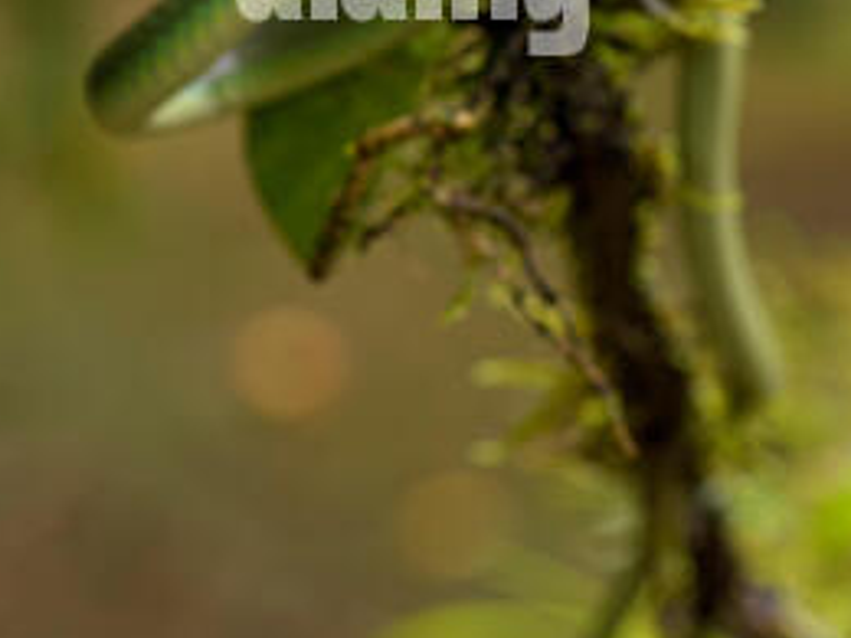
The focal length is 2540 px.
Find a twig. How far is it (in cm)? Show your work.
Pixel: (544, 296)
Edges: (459, 191), (636, 453)
Size in pixels = sqrt((636 - 459)**2 + (453 - 191)**2) = 316 px
Actual size ~ 5.8 cm
Depth = focal length * actual size / size in pixels = 2540 * 5.8 / 316 = 46.6 cm
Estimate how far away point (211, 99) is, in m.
0.500
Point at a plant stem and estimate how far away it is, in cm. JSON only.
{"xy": [600, 636], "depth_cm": 57.4}
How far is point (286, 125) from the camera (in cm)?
49.9
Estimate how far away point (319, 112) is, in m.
0.494
